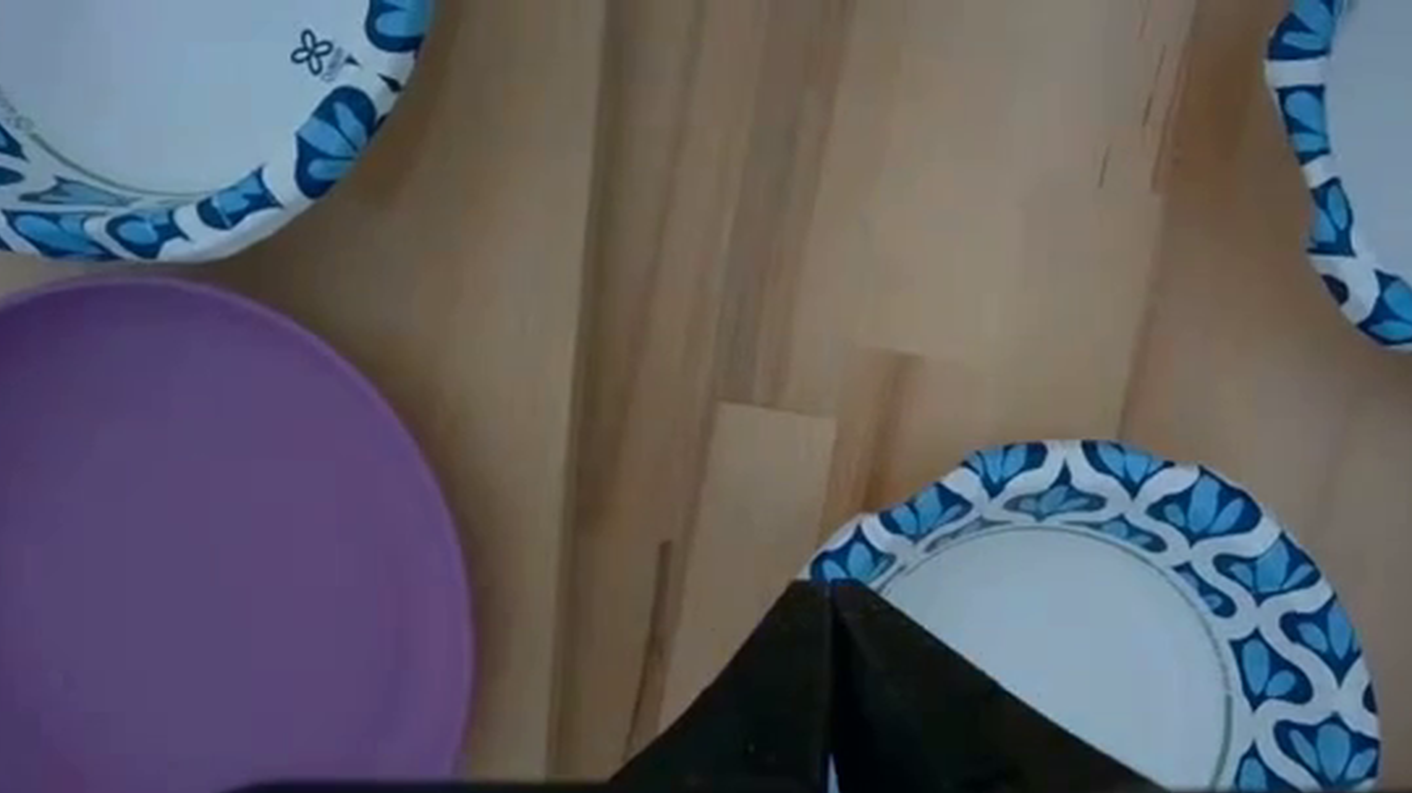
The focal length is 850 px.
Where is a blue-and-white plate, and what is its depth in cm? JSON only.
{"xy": [1083, 558], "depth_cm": 27.6}
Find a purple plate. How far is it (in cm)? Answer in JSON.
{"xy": [197, 632], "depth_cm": 25.1}
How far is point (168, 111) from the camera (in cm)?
24.9
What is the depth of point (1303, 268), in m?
0.277
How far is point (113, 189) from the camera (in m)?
0.241
